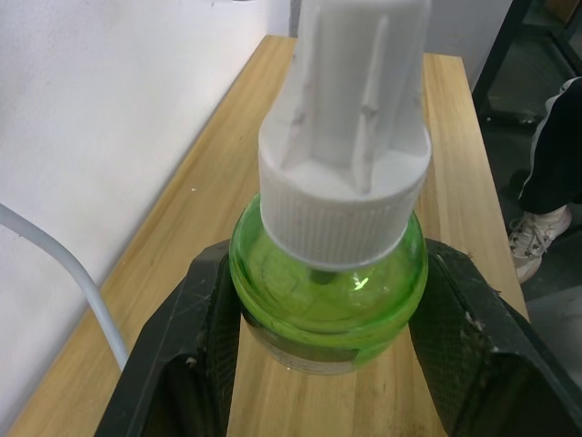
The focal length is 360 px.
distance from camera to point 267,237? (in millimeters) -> 64 mm
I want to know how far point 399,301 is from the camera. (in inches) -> 2.6 in
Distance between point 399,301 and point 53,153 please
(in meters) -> 0.221 m
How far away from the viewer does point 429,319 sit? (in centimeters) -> 7.5 cm
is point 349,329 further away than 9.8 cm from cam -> No
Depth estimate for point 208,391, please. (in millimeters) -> 61 mm
